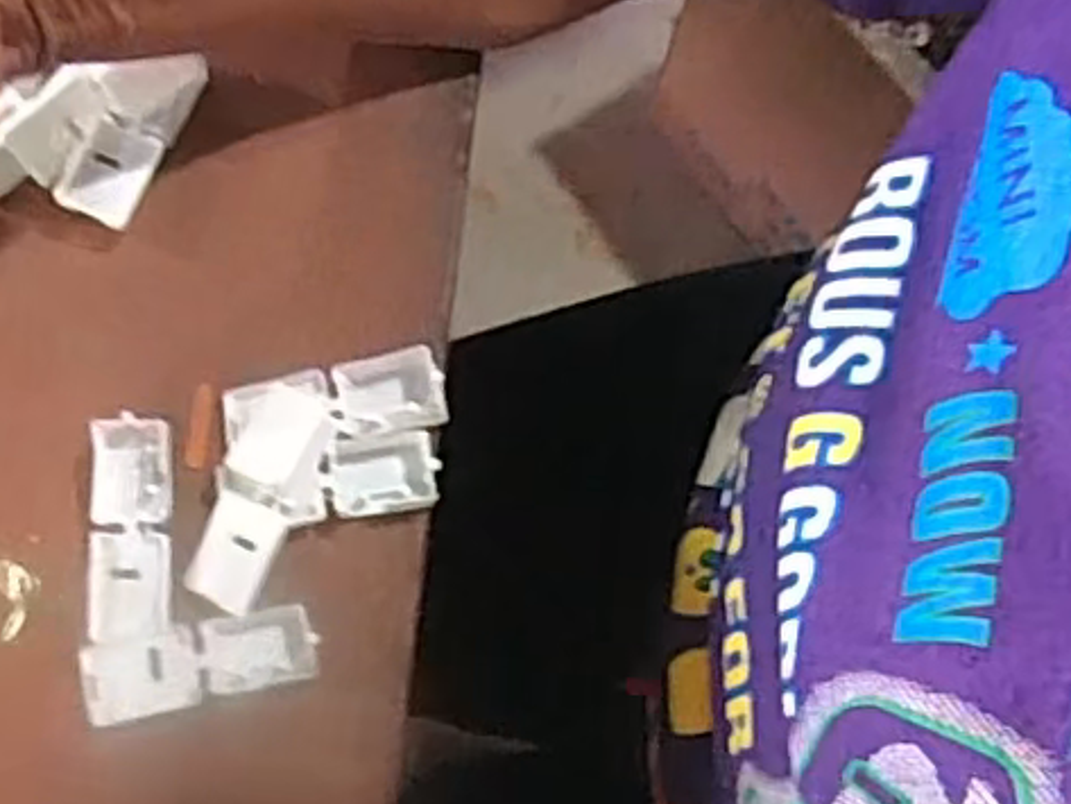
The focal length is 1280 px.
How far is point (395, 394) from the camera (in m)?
0.314
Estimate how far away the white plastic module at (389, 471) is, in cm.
32.0
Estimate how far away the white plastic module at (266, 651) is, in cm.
31.0
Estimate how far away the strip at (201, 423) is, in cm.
33.0
